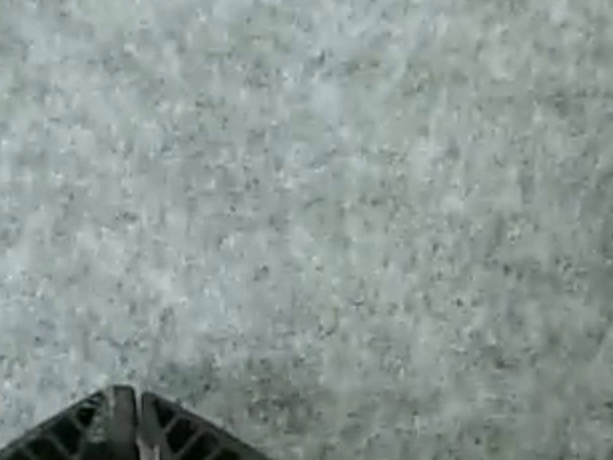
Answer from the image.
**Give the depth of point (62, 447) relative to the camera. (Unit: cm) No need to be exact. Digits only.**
11

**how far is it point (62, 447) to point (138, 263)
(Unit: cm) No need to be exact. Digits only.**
3

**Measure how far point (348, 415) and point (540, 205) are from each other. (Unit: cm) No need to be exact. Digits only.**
4

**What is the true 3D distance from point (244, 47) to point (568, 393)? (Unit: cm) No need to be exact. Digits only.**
7

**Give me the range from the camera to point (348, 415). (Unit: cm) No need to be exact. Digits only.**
14

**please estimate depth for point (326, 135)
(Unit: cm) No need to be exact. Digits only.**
14

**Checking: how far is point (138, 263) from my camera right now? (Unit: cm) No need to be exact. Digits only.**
14

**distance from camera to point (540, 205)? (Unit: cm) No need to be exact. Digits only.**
14

